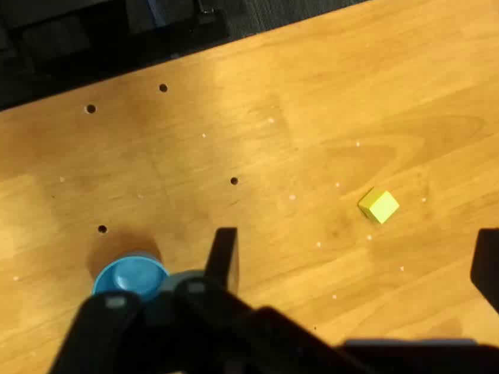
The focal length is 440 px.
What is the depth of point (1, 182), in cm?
46.5
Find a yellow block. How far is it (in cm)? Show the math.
Pixel: (380, 204)
Edge pixels: (366, 216), (390, 193)
Span in the image = sqrt((390 - 366)**2 + (216 - 193)**2) = 33 px
Real span ~ 4.3 cm
Distance from the camera = focal length * real span / span in the image = 440 * 4.3 / 33 = 57.3 cm
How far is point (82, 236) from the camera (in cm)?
49.1
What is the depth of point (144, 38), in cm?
117.4
